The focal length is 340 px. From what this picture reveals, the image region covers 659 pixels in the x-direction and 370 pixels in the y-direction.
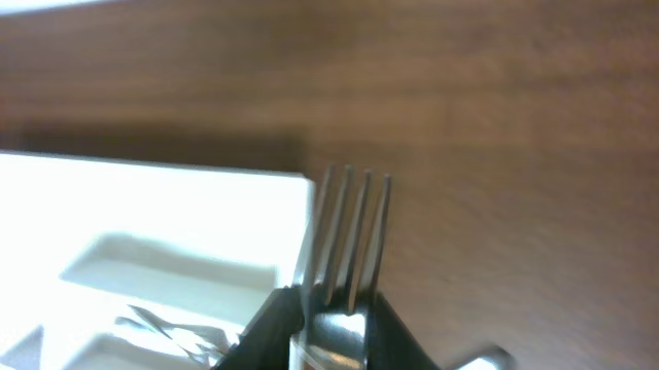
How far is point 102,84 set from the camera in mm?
375

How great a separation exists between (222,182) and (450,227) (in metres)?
0.18

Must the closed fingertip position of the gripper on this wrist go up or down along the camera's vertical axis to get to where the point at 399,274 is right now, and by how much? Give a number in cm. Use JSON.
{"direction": "down", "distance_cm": 3.7}

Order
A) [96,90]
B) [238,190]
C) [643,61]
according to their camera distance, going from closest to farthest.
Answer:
[643,61] → [238,190] → [96,90]

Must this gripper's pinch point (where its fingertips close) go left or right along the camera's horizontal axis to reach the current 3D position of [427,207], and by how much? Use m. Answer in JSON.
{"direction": "right", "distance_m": 0.078}

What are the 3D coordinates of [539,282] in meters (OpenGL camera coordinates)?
(0.148, -0.068, -0.230)

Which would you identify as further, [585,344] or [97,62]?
[97,62]

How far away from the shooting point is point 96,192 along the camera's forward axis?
347 millimetres

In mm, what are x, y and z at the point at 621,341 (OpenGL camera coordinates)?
(191, -102, -214)

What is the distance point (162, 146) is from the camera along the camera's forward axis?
34.3cm

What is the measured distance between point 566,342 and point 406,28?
0.26 metres

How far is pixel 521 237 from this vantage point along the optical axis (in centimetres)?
23.4

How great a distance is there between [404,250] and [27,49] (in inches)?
20.45

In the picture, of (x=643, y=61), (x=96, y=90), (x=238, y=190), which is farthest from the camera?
(x=96, y=90)

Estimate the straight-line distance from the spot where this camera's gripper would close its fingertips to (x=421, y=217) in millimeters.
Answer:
178

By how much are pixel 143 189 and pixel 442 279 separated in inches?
11.78

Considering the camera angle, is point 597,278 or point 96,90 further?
point 96,90

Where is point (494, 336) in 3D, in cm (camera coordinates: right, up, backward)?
(12.1, -11.0, -23.9)

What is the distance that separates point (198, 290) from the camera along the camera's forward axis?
0.30 meters

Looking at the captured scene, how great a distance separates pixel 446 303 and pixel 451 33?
0.20 meters

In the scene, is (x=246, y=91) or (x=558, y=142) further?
(x=246, y=91)

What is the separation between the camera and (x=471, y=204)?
24.5cm

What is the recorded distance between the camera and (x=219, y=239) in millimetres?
315

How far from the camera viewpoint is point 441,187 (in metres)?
0.25

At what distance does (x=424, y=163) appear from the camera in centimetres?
25.7

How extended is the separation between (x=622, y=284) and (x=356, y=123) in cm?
21.1

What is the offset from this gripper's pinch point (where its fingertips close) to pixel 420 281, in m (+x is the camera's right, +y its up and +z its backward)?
(0.073, -0.040, -0.162)
